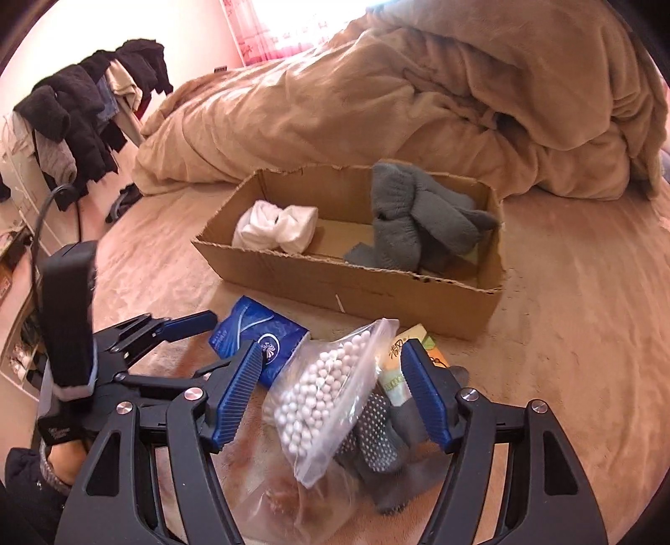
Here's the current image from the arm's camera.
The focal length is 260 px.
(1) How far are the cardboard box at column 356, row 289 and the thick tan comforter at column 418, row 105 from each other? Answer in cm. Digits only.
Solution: 23
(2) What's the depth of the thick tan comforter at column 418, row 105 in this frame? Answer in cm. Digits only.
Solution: 24
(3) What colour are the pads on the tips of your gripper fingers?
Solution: They are blue.
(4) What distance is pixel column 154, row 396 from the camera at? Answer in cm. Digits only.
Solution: 11
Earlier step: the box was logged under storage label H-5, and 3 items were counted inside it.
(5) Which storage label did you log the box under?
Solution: Label H-5
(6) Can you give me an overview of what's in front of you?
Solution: I'm looking at a bed with a tan cover and a bunched-up blanket at the back, and an open box with folded cloth items inside. In front of the box is a small pile that includes a blue packet, a clear bag and some grey fabric. Dark clothes hang off to the left, and a bright window is at the top.
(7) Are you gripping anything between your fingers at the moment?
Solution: It doesn't look like it; my fingers are open, with a clear bag lying in view between them.
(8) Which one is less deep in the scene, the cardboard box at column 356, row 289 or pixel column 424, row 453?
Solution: pixel column 424, row 453
